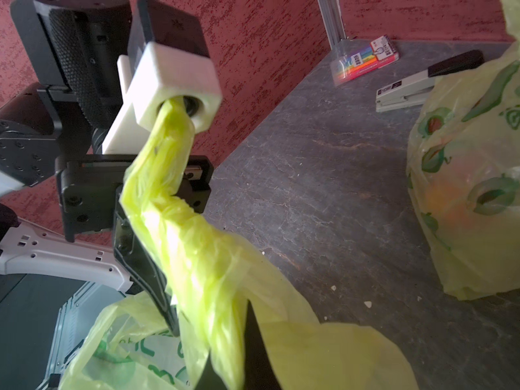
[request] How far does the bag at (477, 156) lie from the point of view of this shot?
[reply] 211 millimetres from the camera.
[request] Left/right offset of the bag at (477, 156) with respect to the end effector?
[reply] 235 millimetres right or so.
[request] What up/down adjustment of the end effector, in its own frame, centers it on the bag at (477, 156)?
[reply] A correction of 21 millimetres up.
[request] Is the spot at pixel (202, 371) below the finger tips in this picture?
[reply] Yes.
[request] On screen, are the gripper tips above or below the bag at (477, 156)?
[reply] The gripper tips appear below the bag at (477, 156) in the picture.
